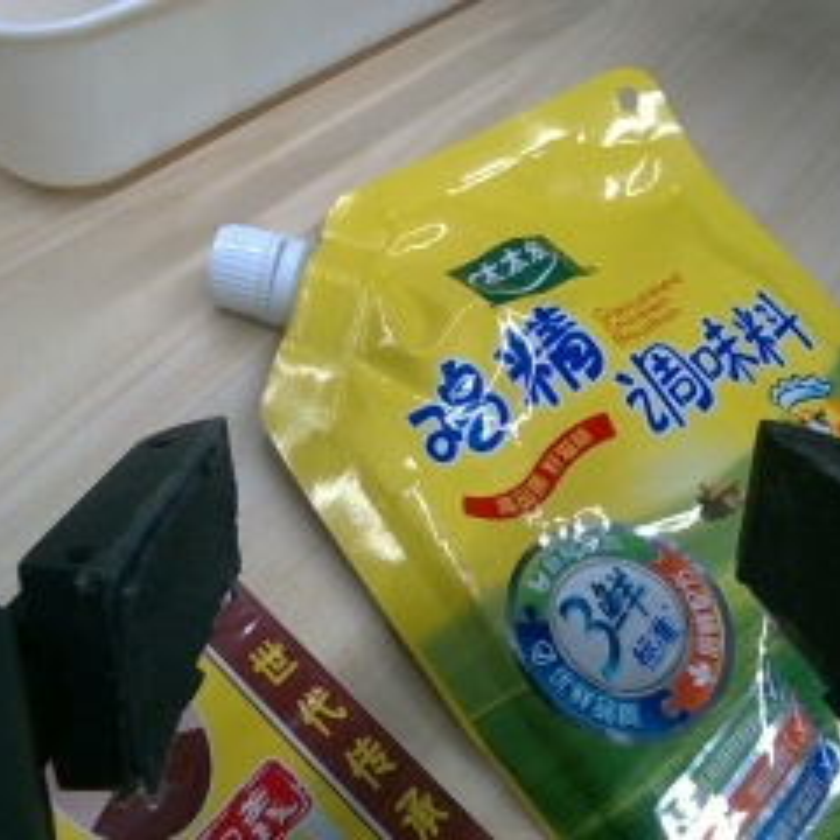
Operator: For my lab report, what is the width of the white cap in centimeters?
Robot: Approx. 2.0 centimetres
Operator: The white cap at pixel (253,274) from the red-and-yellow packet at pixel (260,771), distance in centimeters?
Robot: Approx. 10.4 centimetres
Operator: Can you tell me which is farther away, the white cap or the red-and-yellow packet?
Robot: The white cap
